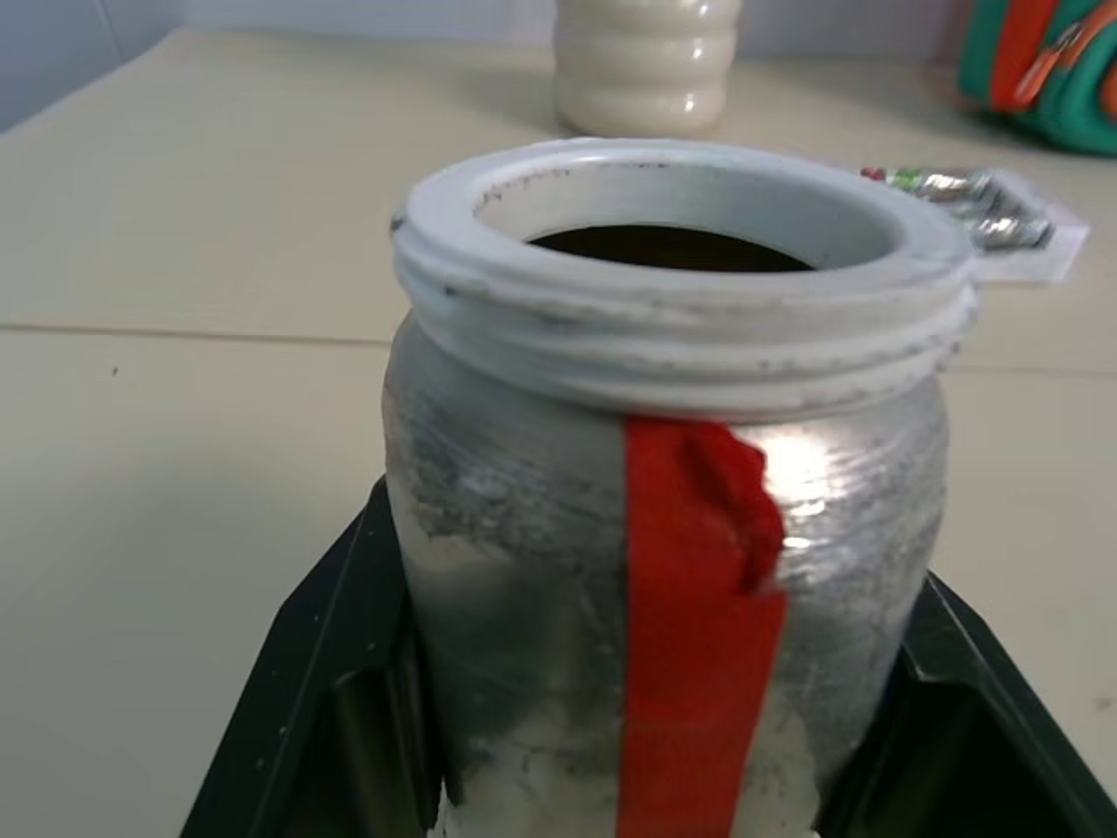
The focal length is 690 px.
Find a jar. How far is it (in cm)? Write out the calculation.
Position in the image: (641, 65)
Endpoints: (557, 68), (728, 68)
Size in pixels = 728 - 557 = 171 px
Physical size ≈ 9.6 cm
Depth = focal length × physical size / size in pixels = 690 × 9.6 / 171 = 38.7 cm
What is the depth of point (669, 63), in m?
0.353
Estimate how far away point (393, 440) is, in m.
0.061
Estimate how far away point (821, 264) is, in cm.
6.5
